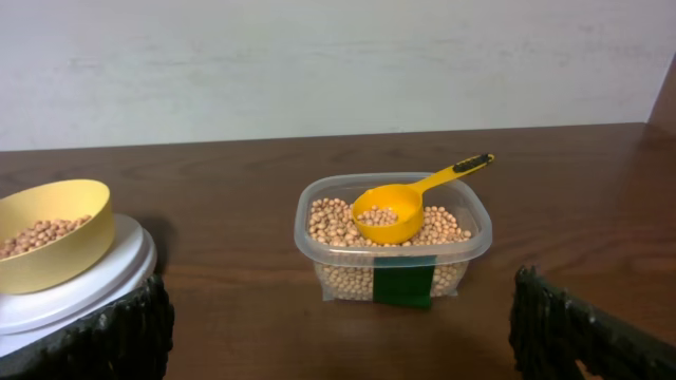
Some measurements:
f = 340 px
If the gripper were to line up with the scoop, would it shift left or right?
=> right
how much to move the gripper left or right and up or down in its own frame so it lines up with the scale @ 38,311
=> 9.1 inches left and 4.9 inches down
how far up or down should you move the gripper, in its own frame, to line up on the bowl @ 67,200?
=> 3.0 inches down
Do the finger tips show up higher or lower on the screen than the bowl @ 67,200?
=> lower
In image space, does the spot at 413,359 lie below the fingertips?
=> yes
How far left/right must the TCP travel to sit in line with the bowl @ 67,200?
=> 10.4 inches left
